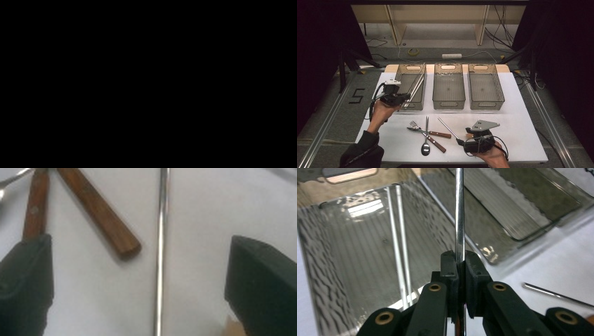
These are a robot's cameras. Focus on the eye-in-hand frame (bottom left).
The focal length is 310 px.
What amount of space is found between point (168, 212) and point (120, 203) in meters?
0.035

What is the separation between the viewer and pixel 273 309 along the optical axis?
0.270 feet

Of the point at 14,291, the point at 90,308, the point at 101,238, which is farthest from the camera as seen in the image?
the point at 101,238

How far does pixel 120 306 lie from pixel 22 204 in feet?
0.367

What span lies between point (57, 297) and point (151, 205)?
0.293ft

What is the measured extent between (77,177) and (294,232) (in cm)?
15.0

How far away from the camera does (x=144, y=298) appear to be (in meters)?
0.185

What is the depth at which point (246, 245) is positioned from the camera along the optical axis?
96 mm

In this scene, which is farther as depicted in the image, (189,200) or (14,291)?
(189,200)

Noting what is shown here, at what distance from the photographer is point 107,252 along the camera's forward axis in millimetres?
201

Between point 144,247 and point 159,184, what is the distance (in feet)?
0.178

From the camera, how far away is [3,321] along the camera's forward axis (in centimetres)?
6.5

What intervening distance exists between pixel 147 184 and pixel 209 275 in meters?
0.083

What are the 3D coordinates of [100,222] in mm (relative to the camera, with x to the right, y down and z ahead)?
(-32, -19, 200)

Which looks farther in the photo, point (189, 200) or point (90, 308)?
point (189, 200)

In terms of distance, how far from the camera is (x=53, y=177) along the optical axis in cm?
23.5

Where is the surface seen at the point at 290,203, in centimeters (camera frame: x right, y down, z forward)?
(9.3, -3.3, 21.6)

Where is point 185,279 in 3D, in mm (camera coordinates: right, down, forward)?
(21, 16, 191)

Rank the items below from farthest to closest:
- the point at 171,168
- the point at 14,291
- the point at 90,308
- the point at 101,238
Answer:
the point at 171,168, the point at 101,238, the point at 90,308, the point at 14,291

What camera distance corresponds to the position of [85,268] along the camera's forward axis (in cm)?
19.6

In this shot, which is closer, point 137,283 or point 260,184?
point 137,283

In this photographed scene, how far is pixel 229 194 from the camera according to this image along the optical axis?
221 mm

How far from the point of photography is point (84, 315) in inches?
7.14
